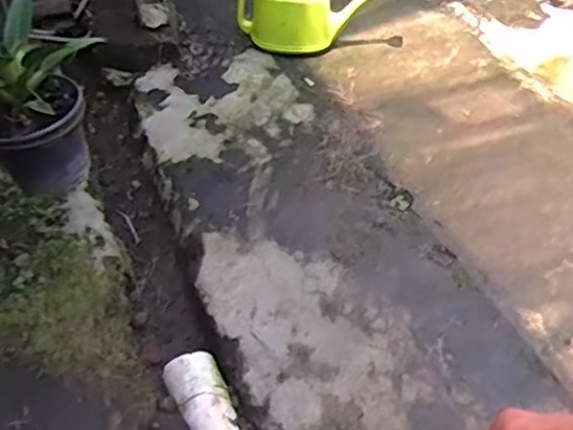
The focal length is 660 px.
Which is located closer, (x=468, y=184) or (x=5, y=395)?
(x=5, y=395)

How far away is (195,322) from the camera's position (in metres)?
1.125

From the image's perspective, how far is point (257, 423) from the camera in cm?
98.3

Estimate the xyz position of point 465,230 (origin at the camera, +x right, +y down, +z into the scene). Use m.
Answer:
(0.332, 0.029, 1.205)

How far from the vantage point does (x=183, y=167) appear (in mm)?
1384

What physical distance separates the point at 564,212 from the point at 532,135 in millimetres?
259

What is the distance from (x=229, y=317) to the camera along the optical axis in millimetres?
1104

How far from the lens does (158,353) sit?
3.696 feet

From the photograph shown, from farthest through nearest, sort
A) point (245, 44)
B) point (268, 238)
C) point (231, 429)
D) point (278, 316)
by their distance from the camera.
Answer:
point (245, 44) > point (268, 238) > point (278, 316) > point (231, 429)

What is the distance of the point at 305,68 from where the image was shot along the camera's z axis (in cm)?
161.1

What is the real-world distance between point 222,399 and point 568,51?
4.135ft

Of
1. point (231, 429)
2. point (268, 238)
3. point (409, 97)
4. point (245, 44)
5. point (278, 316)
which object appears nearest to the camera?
point (231, 429)

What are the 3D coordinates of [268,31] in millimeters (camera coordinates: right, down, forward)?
(-42, -445, 1638)

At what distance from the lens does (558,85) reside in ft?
5.099

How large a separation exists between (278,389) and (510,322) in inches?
15.40

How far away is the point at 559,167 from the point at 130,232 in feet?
2.922

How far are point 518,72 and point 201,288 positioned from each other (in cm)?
97.5

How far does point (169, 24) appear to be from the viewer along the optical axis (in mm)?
1645

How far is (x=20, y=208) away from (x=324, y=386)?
26.50 inches

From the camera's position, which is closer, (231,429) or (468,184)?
(231,429)

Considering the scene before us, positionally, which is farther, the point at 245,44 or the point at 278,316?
the point at 245,44

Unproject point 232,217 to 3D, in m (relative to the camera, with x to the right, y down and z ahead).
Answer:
(-0.099, 0.005, 1.261)

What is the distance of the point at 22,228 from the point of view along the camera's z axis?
4.139 feet
